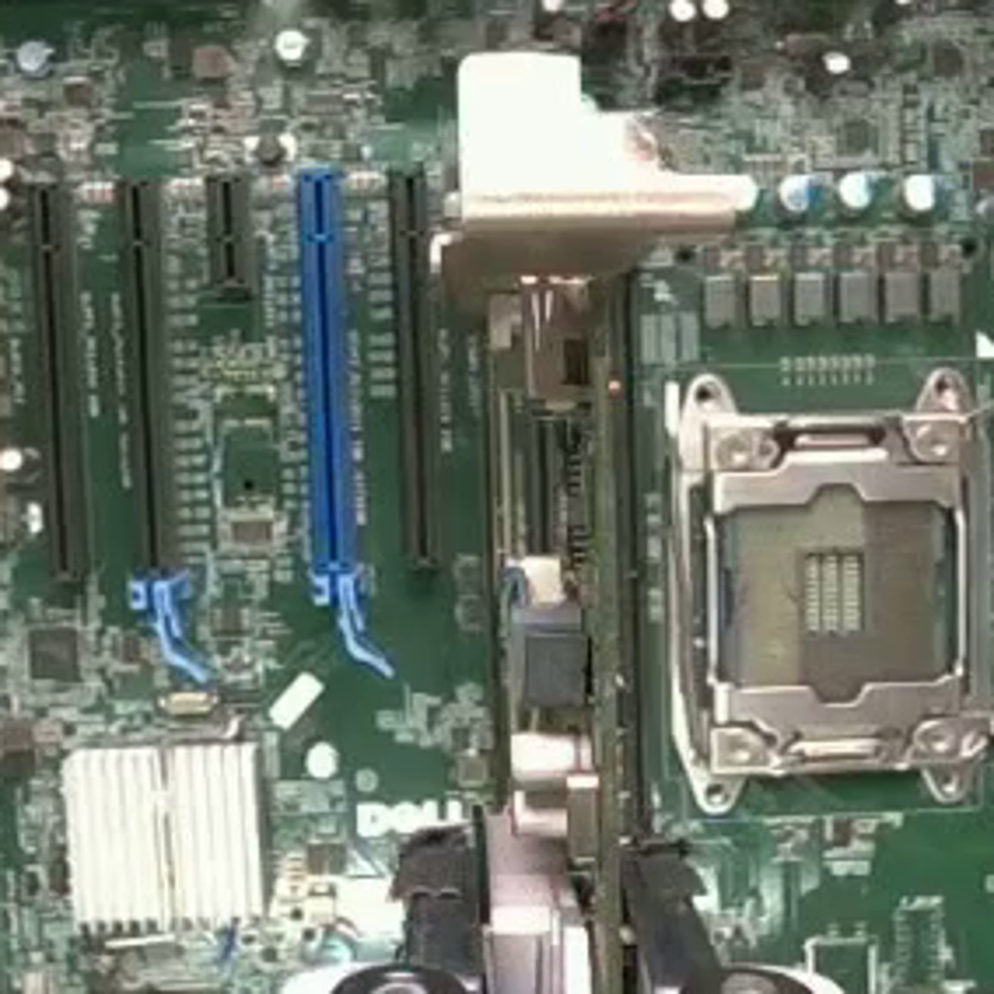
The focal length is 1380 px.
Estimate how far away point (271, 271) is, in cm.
31.4
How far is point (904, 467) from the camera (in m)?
0.315
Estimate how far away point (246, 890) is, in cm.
31.5
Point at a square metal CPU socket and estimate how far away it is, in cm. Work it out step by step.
Position in the image: (824, 589)
Opposite edges: (825, 418), (836, 771)
Apparent size = √((836 - 825)² + (771 - 418)²) = 353 px
Physical size ≈ 8.2 cm
Depth = focal length × physical size / apparent size = 1380 × 8.2 / 353 = 32.1 cm
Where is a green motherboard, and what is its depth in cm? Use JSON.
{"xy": [183, 733], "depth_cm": 31.9}
